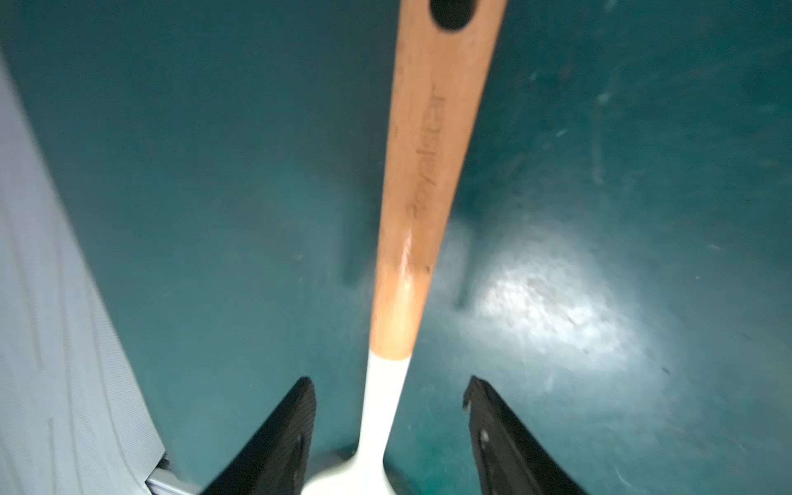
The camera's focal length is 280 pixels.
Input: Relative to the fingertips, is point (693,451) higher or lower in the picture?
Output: Lower.
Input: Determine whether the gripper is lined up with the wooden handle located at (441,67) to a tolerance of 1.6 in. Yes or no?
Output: No.
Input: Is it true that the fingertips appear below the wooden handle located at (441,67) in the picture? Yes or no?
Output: Yes.
